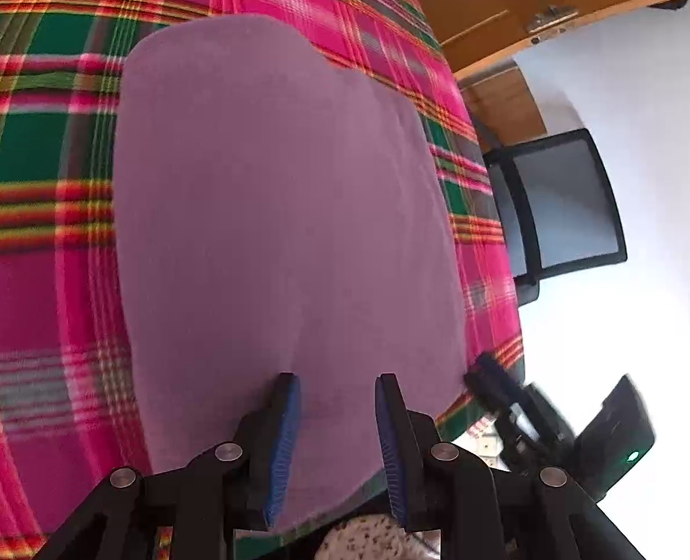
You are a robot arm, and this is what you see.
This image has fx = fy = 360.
Question: From this vantage point, how far off is point [595, 332]?
1. 1557 mm 2. 941 mm
Answer: 2. 941 mm

Question: Tell me: point [619, 225] or point [373, 489], which is nearer the camera?
1. point [373, 489] 2. point [619, 225]
Answer: 1. point [373, 489]

Question: If you stretched a string from point [530, 160] straight to point [526, 93], how long would it be?
1. 128 mm 2. 281 mm
Answer: 2. 281 mm

